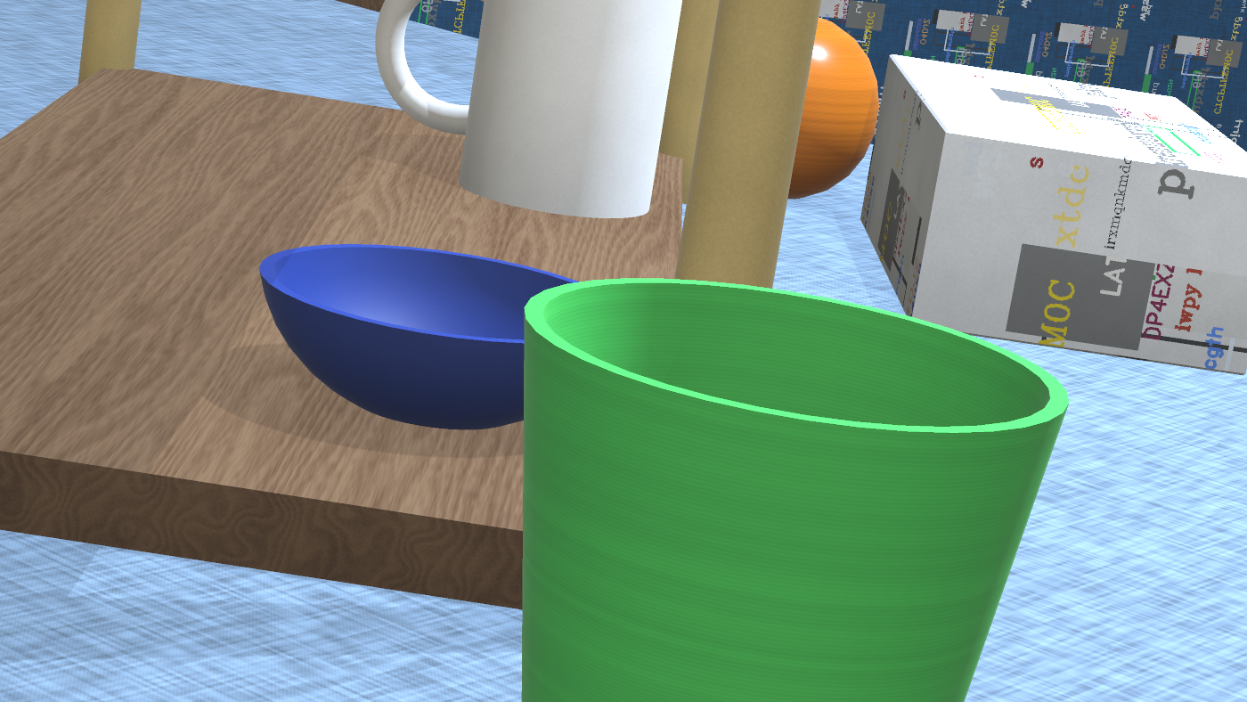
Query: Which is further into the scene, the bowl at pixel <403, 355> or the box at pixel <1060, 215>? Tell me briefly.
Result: The box.
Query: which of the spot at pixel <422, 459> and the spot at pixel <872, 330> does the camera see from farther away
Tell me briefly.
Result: Farther: the spot at pixel <422, 459>
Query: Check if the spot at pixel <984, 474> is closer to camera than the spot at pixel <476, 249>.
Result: yes
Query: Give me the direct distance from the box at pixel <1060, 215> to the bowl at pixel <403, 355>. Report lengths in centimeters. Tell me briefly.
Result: Roughly 34.8 centimeters in a straight line.
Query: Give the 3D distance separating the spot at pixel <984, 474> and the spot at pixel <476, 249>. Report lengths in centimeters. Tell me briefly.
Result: 45.2 centimeters or so.
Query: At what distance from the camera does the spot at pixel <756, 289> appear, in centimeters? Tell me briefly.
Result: Its depth is about 49.9 centimeters.
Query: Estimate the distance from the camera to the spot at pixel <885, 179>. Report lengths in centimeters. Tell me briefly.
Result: Depth: 105.2 centimeters.
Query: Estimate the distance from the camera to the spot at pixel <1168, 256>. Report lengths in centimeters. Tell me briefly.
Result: Estimated at 93.3 centimeters.
